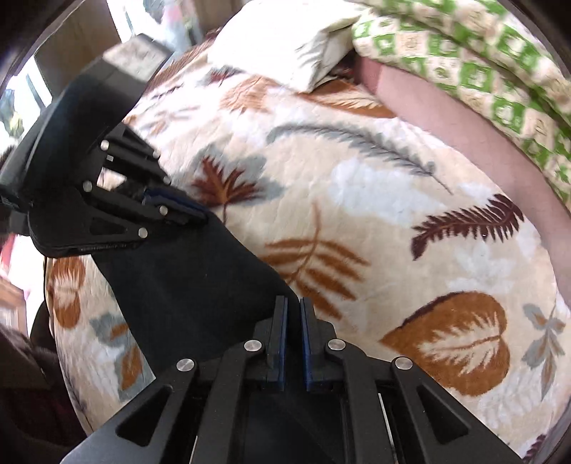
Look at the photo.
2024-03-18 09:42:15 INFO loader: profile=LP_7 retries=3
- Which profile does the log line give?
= LP_7
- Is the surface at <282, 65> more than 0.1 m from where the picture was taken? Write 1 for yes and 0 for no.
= 1
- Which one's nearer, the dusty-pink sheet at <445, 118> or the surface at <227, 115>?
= dusty-pink sheet at <445, 118>
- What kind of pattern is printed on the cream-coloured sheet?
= Leaves in brown and grey tones
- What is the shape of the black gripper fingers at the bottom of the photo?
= Long, straight and narrow
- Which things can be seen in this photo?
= A leaf-print sheet, dark fabric, a white pillow or cushion, a green-and-white patterned cloth, a pink cloth and black gripper parts.
